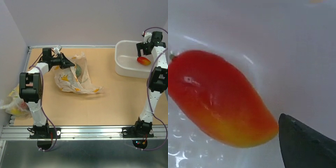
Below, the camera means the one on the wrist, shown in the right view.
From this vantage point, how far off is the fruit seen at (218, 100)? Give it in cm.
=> 21.8 centimeters
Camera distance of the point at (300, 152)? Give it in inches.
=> 4.6 inches
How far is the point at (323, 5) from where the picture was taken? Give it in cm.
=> 14.2 centimeters
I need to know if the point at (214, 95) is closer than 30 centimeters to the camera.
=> yes
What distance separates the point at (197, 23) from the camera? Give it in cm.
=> 22.7 centimeters
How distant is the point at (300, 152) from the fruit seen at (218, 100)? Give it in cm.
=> 11.3 centimeters
